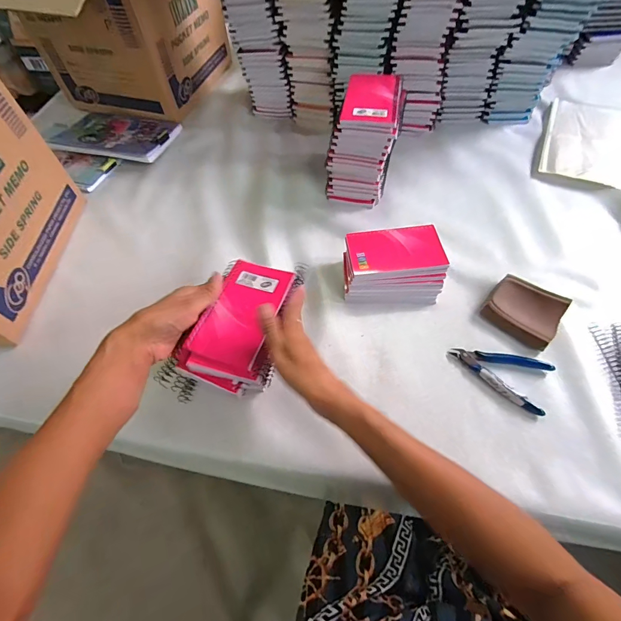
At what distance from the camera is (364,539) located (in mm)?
485

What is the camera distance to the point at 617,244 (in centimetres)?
55.0

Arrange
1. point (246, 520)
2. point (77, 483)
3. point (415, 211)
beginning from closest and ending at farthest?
1. point (77, 483)
2. point (415, 211)
3. point (246, 520)

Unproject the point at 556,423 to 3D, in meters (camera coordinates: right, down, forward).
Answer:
(0.282, 0.130, 0.402)

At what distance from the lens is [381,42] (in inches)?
24.30

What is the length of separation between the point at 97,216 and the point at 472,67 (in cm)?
75.0

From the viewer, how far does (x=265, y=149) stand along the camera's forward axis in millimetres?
714

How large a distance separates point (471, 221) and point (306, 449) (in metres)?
0.46

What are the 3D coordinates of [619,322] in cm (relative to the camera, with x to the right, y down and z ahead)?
(41.5, 1.6, 47.1)

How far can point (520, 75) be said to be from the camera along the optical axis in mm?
667

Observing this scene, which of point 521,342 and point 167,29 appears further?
point 167,29

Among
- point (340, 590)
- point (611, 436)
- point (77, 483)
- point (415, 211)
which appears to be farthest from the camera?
point (415, 211)

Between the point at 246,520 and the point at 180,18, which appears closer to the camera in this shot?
the point at 180,18

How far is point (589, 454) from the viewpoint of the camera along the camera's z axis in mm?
386

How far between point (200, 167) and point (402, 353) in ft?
1.74

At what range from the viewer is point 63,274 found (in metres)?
0.56

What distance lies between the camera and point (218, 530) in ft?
3.51

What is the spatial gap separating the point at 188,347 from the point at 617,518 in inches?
18.69

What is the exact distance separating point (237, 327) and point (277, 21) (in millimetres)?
591

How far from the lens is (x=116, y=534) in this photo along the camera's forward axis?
1051 mm

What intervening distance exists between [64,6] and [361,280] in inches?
23.10

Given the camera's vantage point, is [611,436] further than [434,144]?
No

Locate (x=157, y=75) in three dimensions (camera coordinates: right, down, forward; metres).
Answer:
(-0.309, -0.474, 0.706)
